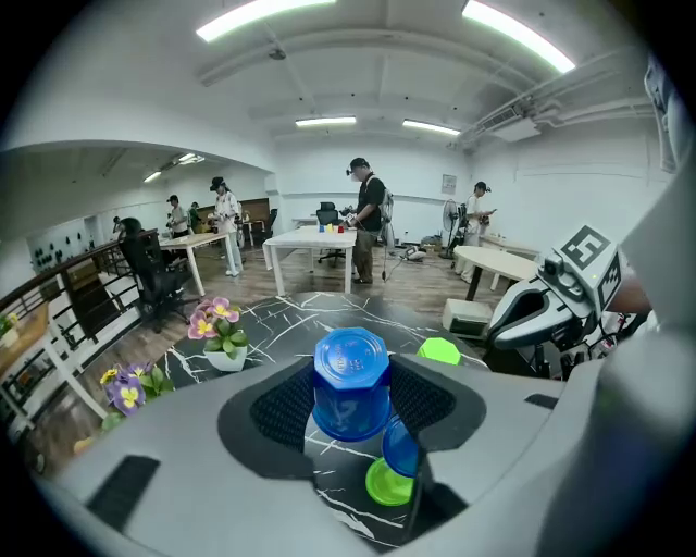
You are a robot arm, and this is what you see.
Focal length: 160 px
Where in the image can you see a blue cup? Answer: column 350, row 383
